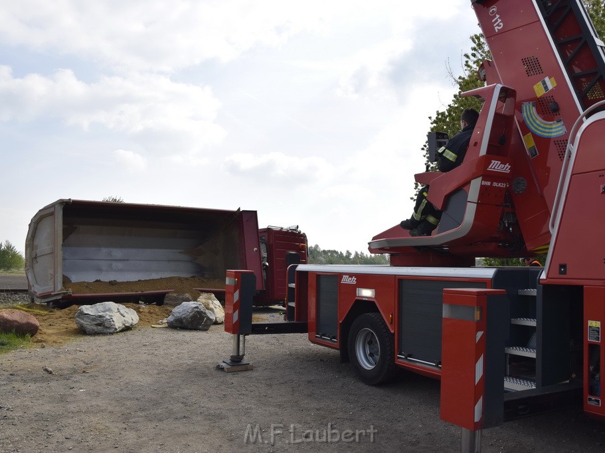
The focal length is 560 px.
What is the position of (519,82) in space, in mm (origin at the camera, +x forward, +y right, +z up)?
(5685, 2233, 1481)

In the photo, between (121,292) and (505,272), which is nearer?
(505,272)

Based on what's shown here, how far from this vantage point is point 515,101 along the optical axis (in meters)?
5.66

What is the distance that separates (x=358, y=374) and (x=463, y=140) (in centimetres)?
280

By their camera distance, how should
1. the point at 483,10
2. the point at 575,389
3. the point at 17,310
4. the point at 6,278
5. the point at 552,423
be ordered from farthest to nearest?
the point at 6,278, the point at 17,310, the point at 483,10, the point at 552,423, the point at 575,389

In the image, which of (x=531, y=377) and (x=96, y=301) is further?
(x=96, y=301)

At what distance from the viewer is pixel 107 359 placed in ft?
24.6

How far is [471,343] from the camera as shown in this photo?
3165mm

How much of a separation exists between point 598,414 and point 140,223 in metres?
11.1

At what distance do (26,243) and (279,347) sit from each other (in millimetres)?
6883

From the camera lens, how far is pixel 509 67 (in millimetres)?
5814

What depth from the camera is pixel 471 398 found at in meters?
3.16

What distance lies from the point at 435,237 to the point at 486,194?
69cm

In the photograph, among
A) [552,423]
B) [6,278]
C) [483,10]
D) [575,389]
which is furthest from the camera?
[6,278]

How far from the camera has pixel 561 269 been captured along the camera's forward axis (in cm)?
405

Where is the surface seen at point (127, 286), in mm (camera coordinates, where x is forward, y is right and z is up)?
(12140, -3796, -1300)

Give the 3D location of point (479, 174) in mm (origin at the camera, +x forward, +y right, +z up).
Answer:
(5371, 1715, 509)

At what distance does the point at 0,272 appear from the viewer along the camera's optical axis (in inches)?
1315

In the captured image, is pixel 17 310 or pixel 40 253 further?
pixel 40 253

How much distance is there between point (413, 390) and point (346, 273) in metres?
1.49

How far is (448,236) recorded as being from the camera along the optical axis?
5.59 metres

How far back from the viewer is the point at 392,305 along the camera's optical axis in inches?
222

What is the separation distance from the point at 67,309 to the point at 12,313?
6.50ft
